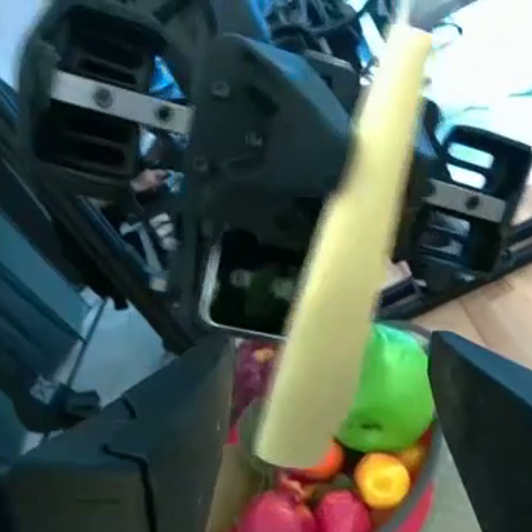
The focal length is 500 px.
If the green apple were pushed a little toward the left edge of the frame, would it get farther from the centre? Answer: no
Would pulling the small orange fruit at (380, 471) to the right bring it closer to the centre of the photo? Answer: no
